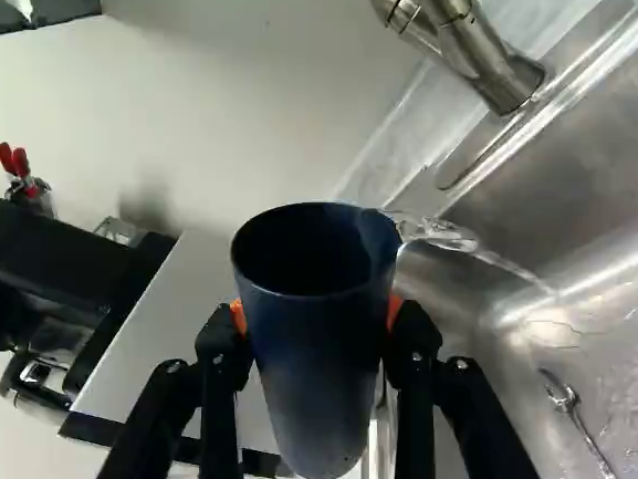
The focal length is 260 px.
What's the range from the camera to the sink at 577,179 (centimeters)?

About 28.4 cm.

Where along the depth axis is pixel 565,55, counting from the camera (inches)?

About 10.0 in.

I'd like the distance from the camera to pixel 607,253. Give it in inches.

About 12.4 in.

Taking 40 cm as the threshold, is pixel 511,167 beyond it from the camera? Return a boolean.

False

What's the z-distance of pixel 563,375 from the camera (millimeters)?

About 323 mm.

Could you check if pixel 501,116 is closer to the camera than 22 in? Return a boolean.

True

